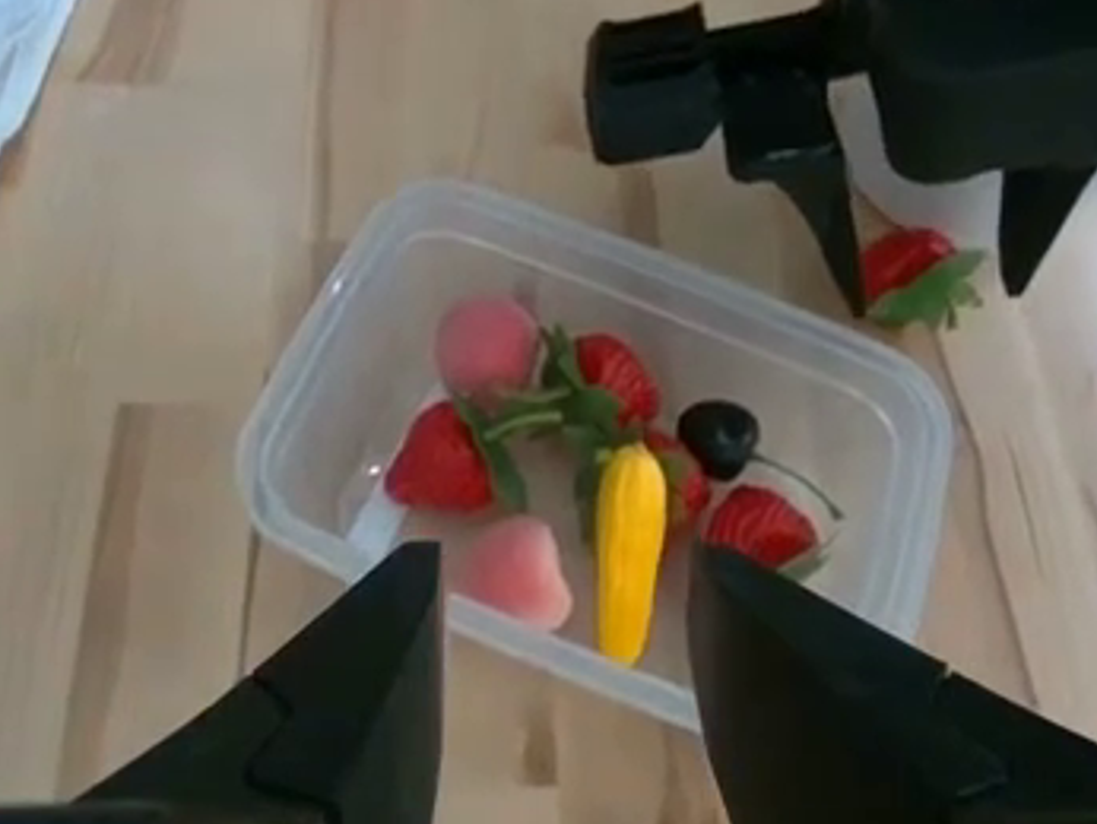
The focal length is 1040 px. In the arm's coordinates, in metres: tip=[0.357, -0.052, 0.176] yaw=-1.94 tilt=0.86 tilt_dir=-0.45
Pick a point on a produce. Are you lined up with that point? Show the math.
Produce: at (508, 575)
Where the gripper would land if lowered straight down: (467, 821)
Error right in the picture: about 0.010 m
Error up in the picture: about 0.061 m
Picture right, in the arm's axes = (cos(yaw), sin(yaw)) = (cos(-1.94), sin(-1.94)) = (-0.361, -0.933)
Picture up, in the arm's axes = (-sin(yaw), cos(yaw)) = (0.933, -0.361)
Move = error right * picture right + error up * picture up = 0.010 * (-0.361, -0.933) + 0.061 * (0.933, -0.361) = (0.053, -0.031) m
Goal = tip + move = (0.357, -0.052) + (0.053, -0.031) = (0.410, -0.083) m
Length of the move = sqrt(0.053^2 + (-0.031)^2) = 0.061 m
Lined up (within 0.02 m)? 0.061 >= 0.02, so no
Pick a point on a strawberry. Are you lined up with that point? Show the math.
Strawberry: at (740, 521)
Where the gripper would land if lowered straight down: (467, 821)
Error right in the picture: about 0.074 m
Error up in the picture: about 0.077 m
Picture right, in the arm's axes = (cos(yaw), sin(yaw)) = (cos(-1.94), sin(-1.94)) = (-0.361, -0.933)
Picture up, in the arm's axes = (-sin(yaw), cos(yaw)) = (0.933, -0.361)
Move = error right * picture right + error up * picture up = 0.074 * (-0.361, -0.933) + 0.077 * (0.933, -0.361) = (0.045, -0.097) m
Goal = tip + move = (0.357, -0.052) + (0.045, -0.097) = (0.402, -0.149) m
Length of the move = sqrt(0.045^2 + (-0.097)^2) = 0.107 m
Lined up (within 0.02 m)? 0.107 >= 0.02, so no
